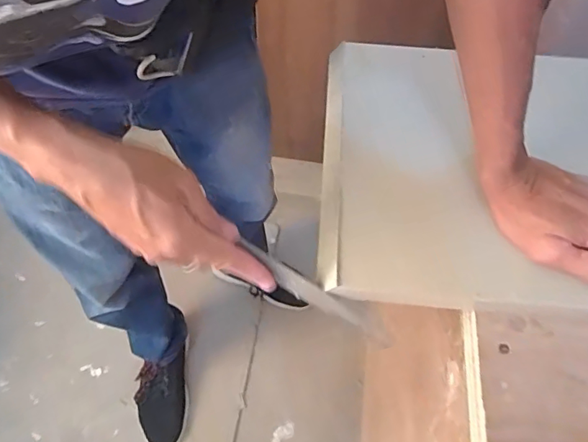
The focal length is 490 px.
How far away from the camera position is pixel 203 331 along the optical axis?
117.2 cm

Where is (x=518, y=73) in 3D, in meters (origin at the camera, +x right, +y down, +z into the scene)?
(0.155, -0.103, 0.328)

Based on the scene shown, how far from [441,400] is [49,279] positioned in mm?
1071

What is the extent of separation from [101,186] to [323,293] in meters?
0.184

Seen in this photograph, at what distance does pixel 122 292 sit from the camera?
2.477 feet

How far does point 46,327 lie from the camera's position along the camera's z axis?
1183mm

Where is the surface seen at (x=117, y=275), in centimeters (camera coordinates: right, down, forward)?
(-25.6, 7.3, 72.4)

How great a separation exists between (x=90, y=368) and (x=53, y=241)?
0.585m

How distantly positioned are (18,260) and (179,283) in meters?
0.425

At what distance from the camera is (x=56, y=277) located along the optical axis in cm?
124.0

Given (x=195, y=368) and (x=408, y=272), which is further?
(x=195, y=368)

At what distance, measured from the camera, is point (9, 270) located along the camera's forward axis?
123.6 centimetres

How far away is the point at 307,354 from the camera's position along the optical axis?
1143 millimetres

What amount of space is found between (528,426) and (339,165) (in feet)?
0.793

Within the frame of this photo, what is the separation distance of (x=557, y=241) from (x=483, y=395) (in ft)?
0.416

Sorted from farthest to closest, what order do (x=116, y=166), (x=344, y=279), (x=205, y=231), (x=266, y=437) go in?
1. (x=266, y=437)
2. (x=344, y=279)
3. (x=205, y=231)
4. (x=116, y=166)

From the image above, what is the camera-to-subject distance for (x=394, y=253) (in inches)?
15.99

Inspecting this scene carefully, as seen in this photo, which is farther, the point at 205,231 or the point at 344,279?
the point at 344,279

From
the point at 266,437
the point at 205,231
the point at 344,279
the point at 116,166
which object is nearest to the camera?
the point at 116,166

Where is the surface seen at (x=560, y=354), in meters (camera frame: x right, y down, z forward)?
(0.198, 0.095, 0.384)

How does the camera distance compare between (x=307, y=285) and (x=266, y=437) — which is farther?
(x=266, y=437)

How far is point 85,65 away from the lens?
0.433 metres

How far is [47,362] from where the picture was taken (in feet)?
3.733
